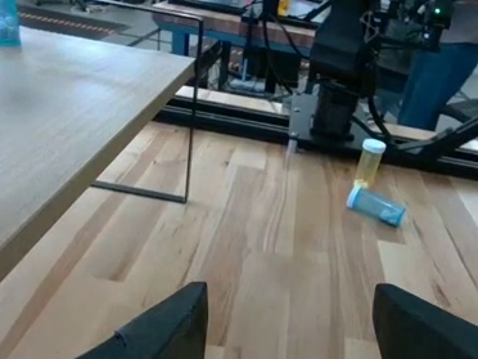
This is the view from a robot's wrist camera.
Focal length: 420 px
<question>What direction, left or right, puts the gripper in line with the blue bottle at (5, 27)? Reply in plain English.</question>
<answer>To bring the tool in line with the blue bottle at (5, 27), nudge it left.</answer>
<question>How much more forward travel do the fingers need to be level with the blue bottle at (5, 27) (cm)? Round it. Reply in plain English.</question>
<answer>To be level with the blue bottle at (5, 27), the gripper must still advance 24cm.</answer>
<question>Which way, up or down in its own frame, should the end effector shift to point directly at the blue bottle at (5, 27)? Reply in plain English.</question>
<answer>For pointing at the blue bottle at (5, 27), the required vertical shift in gripper coordinates is up.</answer>
